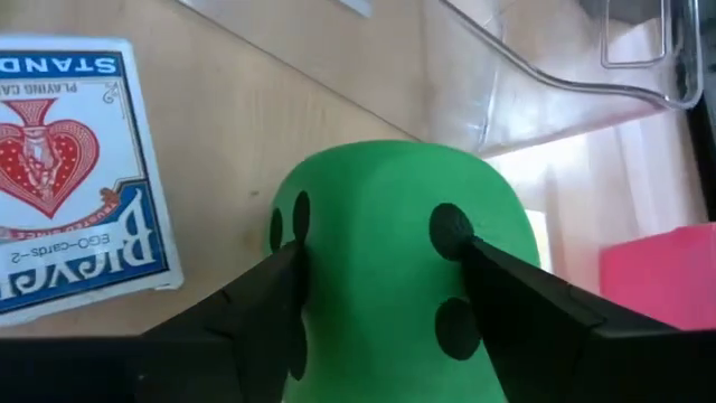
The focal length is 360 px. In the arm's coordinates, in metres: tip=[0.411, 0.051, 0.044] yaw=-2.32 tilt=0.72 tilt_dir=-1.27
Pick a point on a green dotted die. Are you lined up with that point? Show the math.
Green dotted die: pixel (376, 269)
Spot straight below the gripper: (391, 259)
Gap right in the picture ≈ -0.011 m
Gap up in the picture ≈ -0.004 m
Picture right, in the arm's axes = (cos(yaw), sin(yaw)) = (cos(-2.32), sin(-2.32)) = (-0.681, -0.732)
Picture up, in the arm's axes = (-sin(yaw), cos(yaw)) = (0.732, -0.681)
Move = gap right × picture right + gap up × picture up = -0.011 × (-0.681, -0.732) + (-0.004) × (0.732, -0.681) = (0.005, 0.011) m
New position = tip + move = (0.411, 0.051) + (0.005, 0.011) = (0.416, 0.062) m
Length of the move = √(0.005² + 0.011²) = 0.012 m
Lined up (within 0.02 m)? 0.012 < 0.02, so yes
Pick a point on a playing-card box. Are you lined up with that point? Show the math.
Playing-card box: pixel (67, 189)
Spot straight below the gripper: (391, 259)
Gap right in the picture ≈ -0.094 m
Gap up in the picture ≈ 0.022 m
Picture right, in the arm's axes = (cos(yaw), sin(yaw)) = (cos(-2.32), sin(-2.32)) = (-0.681, -0.732)
Picture up, in the arm's axes = (-sin(yaw), cos(yaw)) = (0.732, -0.681)
Move = gap right × picture right + gap up × picture up = -0.094 × (-0.681, -0.732) + 0.022 × (0.732, -0.681) = (0.080, 0.054) m
New position = tip + move = (0.411, 0.051) + (0.080, 0.054) = (0.491, 0.105) m
Length of the move = √(0.080² + 0.054²) = 0.097 m
Lined up (within 0.02 m)? 0.097 ≥ 0.02, so no
